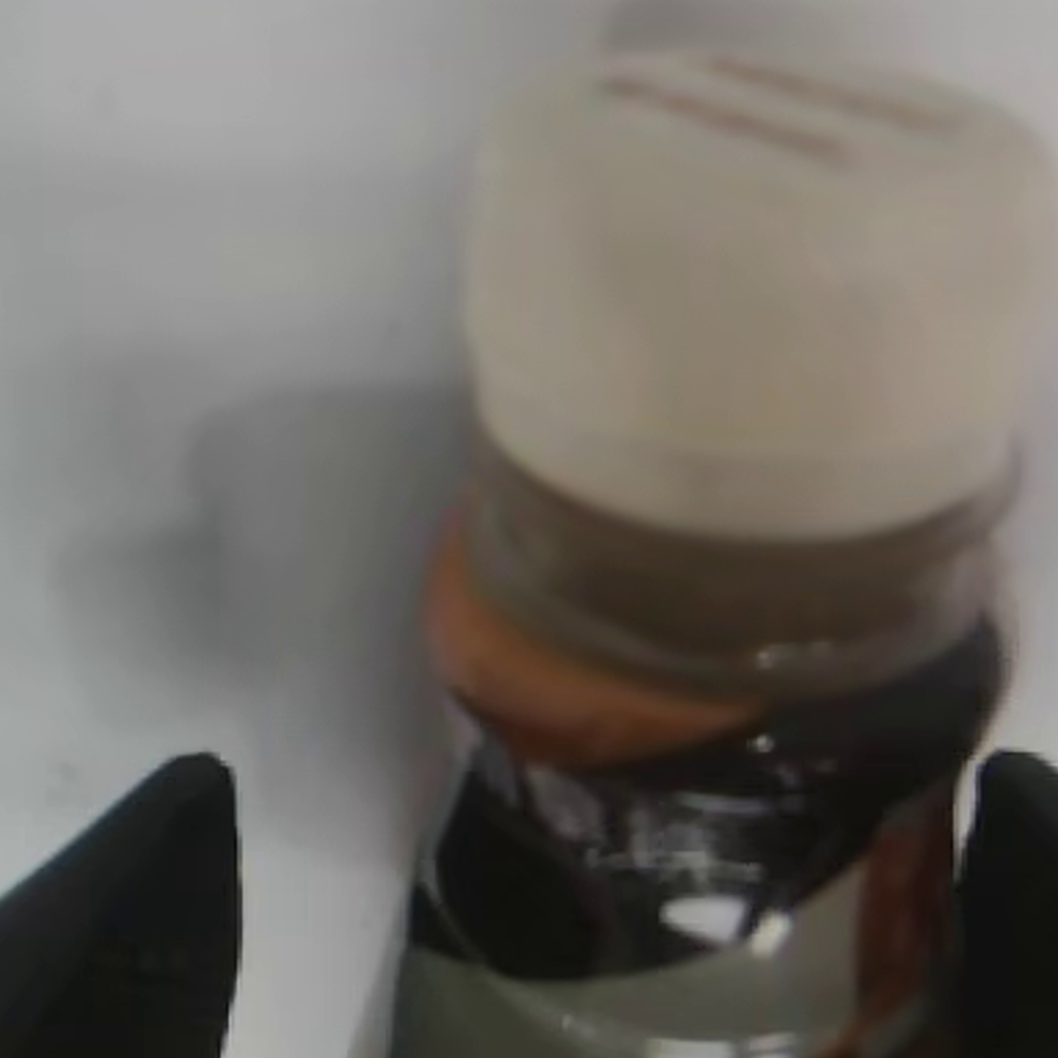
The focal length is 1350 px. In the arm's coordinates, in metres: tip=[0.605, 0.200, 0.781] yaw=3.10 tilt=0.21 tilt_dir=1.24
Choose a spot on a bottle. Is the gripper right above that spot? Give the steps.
Bottle: pixel (748, 767)
Spot straight below the gripper: (606, 748)
Error right in the picture ≈ 0.008 m
Error up in the picture ≈ 0.042 m
Picture right, in the arm's axes = (cos(yaw), sin(yaw)) = (cos(3.10), sin(3.10)) = (-0.999, 0.042)
Picture up, in the arm's axes = (-sin(yaw), cos(yaw)) = (-0.042, -0.999)
Move = error right × picture right + error up × picture up = 0.008 × (-0.999, 0.042) + 0.042 × (-0.042, -0.999) = (-0.010, -0.042) m
Goal = tip + move = (0.605, 0.200) + (-0.010, -0.042) = (0.595, 0.158) m
Length of the move = √((-0.010)² + (-0.042)²) = 0.043 m
Lined up (within 0.02 m)? 0.043 ≥ 0.02, so no
